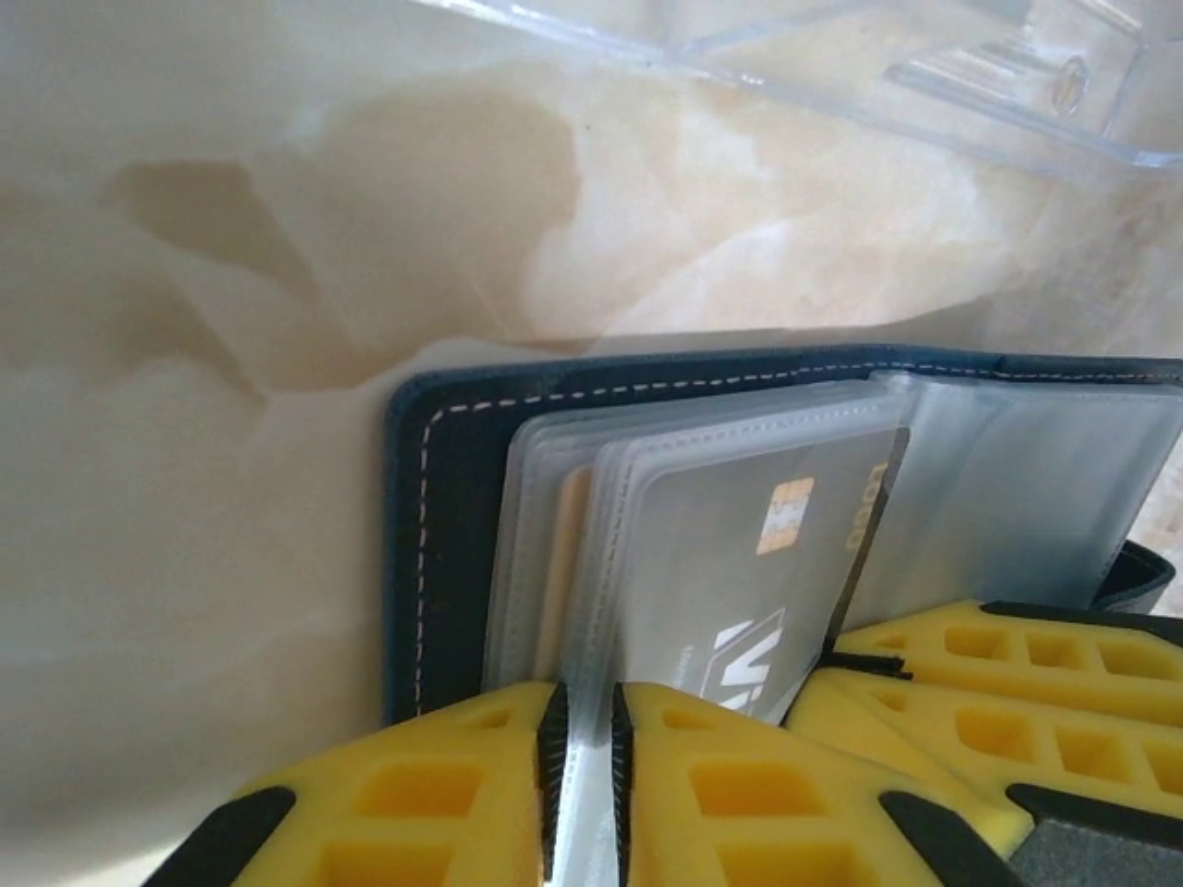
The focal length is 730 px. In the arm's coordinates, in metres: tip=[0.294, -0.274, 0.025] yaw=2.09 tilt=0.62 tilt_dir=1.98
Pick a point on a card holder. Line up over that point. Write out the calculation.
Card holder: at (453, 420)
Spot straight below the gripper: (585, 714)
Gap right in the picture ≈ -0.011 m
Gap up in the picture ≈ 0.043 m
Picture right, in the arm's axes = (cos(yaw), sin(yaw)) = (cos(2.09), sin(2.09)) = (-0.496, 0.868)
Picture up, in the arm's axes = (-sin(yaw), cos(yaw)) = (-0.868, -0.496)
Move = gap right × picture right + gap up × picture up = -0.011 × (-0.496, 0.868) + 0.043 × (-0.868, -0.496) = (-0.032, -0.031) m
Goal = tip + move = (0.294, -0.274) + (-0.032, -0.031) = (0.262, -0.305) m
Distance to move = √((-0.032)² + (-0.031)²) = 0.045 m
Lined up to begin with (within 0.02 m)? 0.045 ≥ 0.02, so no
